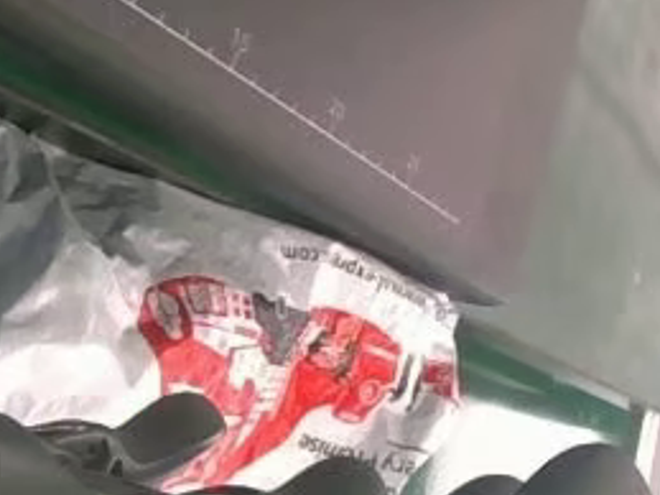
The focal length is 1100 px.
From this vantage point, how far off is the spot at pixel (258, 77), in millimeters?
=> Around 332 mm.
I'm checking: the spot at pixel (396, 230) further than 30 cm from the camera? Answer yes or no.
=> yes
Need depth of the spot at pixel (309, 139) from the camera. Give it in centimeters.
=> About 35.5 cm.
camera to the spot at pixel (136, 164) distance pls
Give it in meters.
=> Roughly 0.341 m from the viewpoint.
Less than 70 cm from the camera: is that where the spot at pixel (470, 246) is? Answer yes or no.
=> yes
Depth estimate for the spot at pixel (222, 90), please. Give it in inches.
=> 12.6 in.
